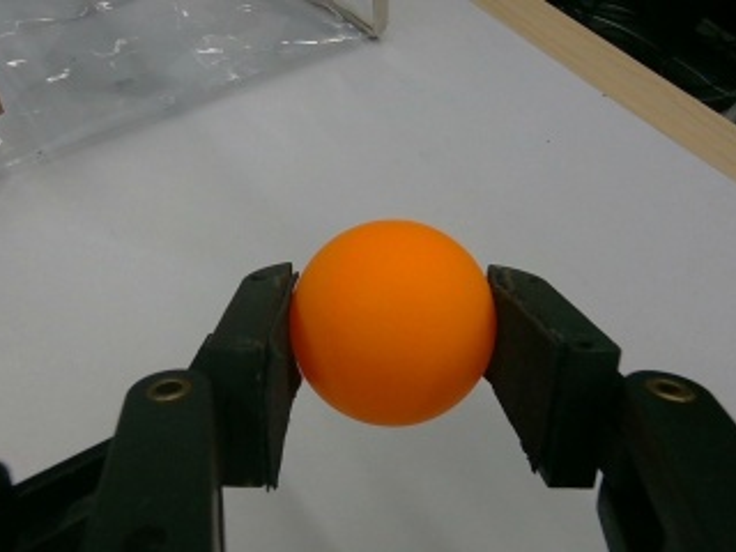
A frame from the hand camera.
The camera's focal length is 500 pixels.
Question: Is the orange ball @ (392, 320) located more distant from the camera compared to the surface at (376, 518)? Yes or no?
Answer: No.

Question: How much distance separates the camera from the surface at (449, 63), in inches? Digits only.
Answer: 12.7

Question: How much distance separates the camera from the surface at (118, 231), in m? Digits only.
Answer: 0.218

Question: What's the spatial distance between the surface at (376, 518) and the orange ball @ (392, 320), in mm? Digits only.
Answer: 126

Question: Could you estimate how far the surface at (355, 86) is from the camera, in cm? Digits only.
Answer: 29.7

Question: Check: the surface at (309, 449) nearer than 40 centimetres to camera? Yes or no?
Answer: Yes.

